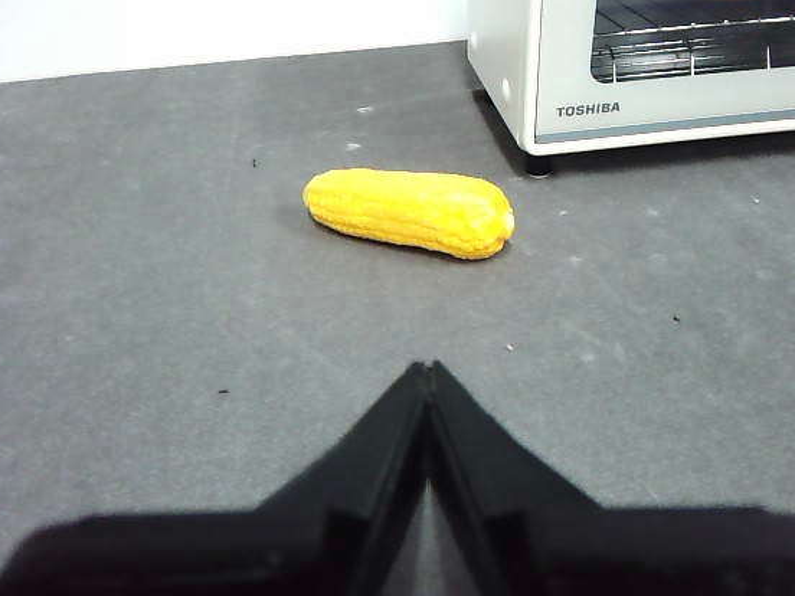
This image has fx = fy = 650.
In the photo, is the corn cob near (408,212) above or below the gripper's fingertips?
above
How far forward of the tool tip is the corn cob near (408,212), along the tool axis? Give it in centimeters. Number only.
24.2
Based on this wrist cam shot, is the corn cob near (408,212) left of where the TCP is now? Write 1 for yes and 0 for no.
1
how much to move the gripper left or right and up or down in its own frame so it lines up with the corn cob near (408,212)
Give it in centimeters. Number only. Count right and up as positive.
-1.1, -3.6
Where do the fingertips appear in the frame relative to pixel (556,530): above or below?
above
